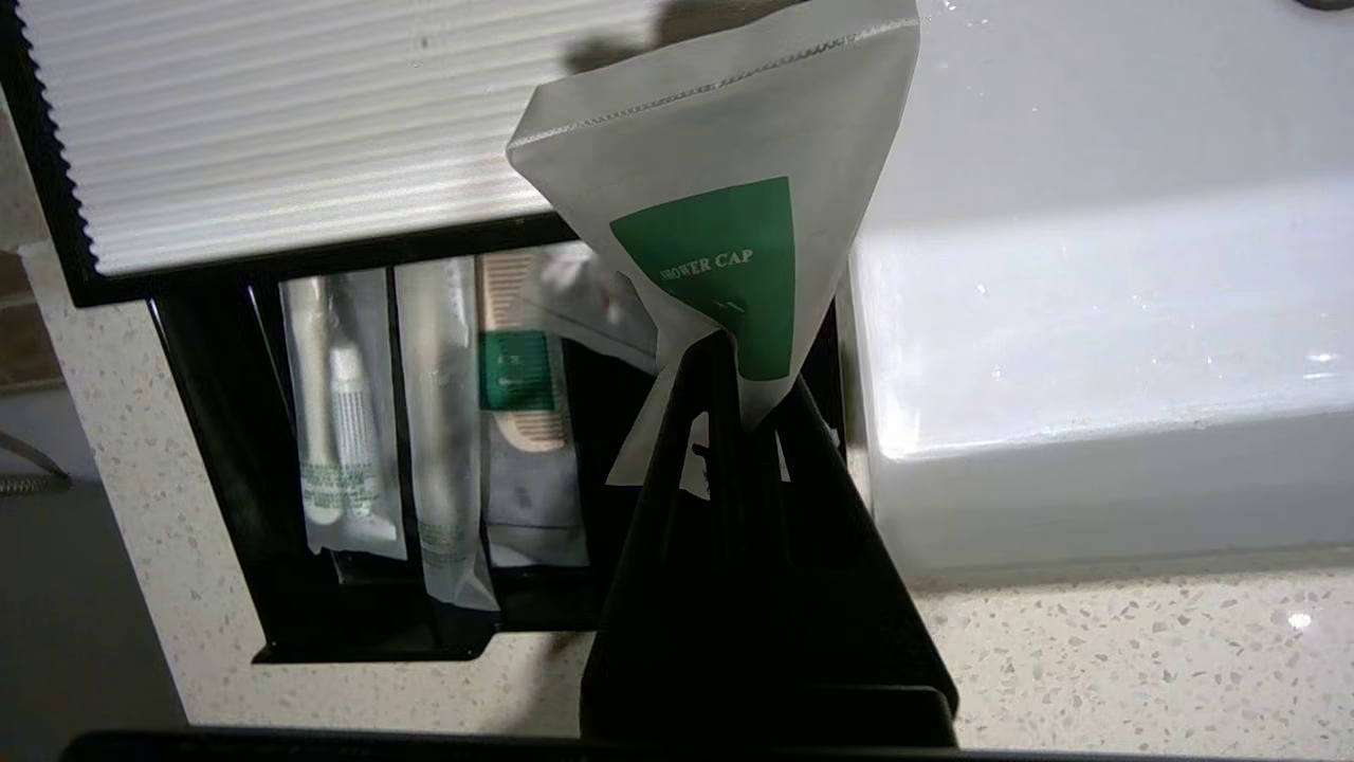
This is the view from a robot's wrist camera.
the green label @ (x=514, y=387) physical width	2.4cm.
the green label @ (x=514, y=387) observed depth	23.3cm.
